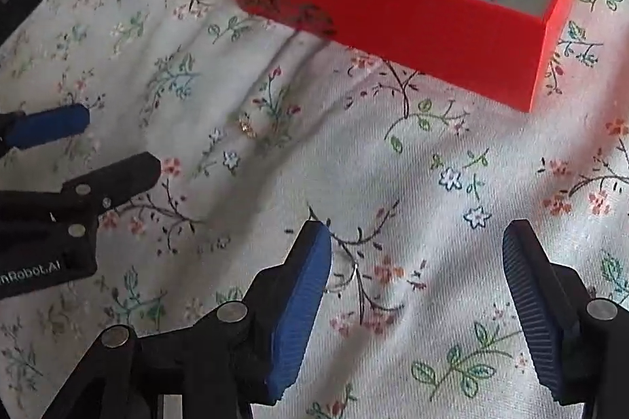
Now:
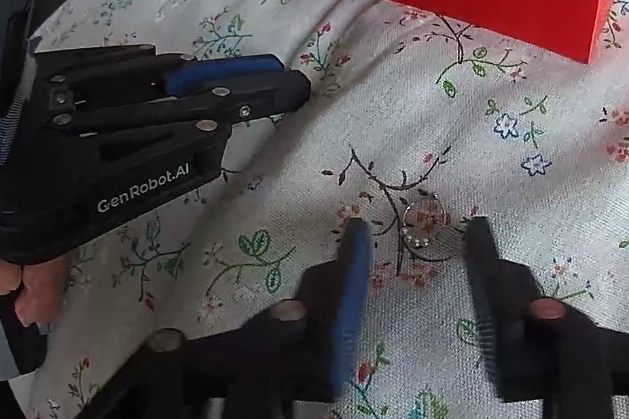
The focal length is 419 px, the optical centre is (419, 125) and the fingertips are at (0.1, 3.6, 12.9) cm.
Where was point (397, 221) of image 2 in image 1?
[356, 273]
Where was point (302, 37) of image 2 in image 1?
[253, 80]
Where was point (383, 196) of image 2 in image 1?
[342, 251]
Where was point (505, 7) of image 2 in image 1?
[449, 61]
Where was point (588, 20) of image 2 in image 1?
[529, 78]
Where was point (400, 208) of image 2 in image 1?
[358, 261]
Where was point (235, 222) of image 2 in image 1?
[209, 279]
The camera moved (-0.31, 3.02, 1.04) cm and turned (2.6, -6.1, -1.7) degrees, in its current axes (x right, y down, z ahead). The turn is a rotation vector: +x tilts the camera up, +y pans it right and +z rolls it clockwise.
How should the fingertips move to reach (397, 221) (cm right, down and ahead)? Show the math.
Match in image 1: (356, 273)
Lens distortion: too large to triangulate
Depth ≈ 13.9 cm
Right of the camera = (x - centre x) * depth / focal length = (397 - 419) * 13.9 / 419 = -0.7 cm
Down from the camera = (y - centre y) * depth / focal length = (221 - 125) * 13.9 / 419 = 3.2 cm
Offset = (right, down, depth) - fingertips = (-0.7, 3.2, 13.9) - (0.1, 3.6, 12.9) = (-0.8, -0.4, 1.0) cm
If I closed now, would that point be between the fingertips? maybe
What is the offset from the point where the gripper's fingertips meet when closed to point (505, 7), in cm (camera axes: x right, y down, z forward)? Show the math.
Match in image 1: (449, 61)
Lens distortion: too large to triangulate
Depth ≈ 16.5 cm
Right of the camera ≈ 3.5 cm
Down from the camera ≈ -4.9 cm
Offset = (right, down, depth) - fingertips = (3.5, -4.9, 16.5) - (0.1, 3.6, 12.9) = (3.4, -8.5, 3.6) cm
If I closed now, would that point be between the fingertips? no
